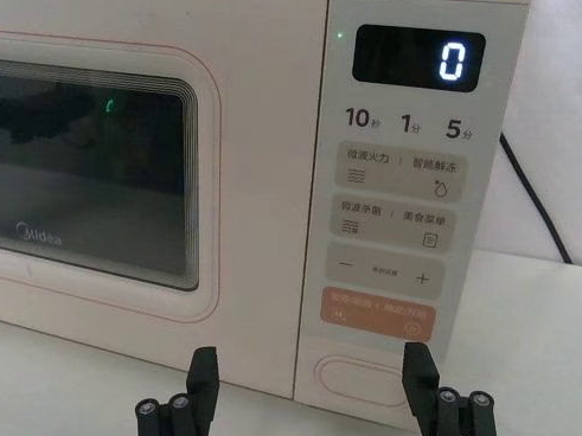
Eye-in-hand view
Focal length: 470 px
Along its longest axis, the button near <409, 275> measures 6 centimetres.
